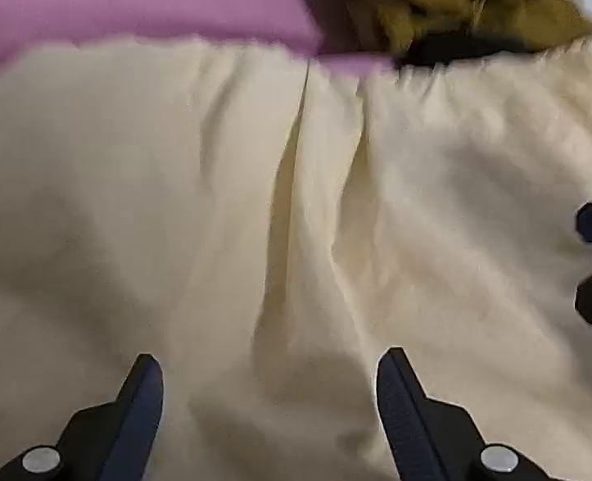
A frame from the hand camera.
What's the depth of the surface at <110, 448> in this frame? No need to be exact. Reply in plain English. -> 80 mm from the camera.
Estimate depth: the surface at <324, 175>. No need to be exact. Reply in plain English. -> Estimated at 206 mm.
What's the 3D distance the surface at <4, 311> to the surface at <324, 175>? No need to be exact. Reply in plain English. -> Around 132 mm.
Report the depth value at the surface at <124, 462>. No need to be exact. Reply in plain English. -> The depth is 84 mm.
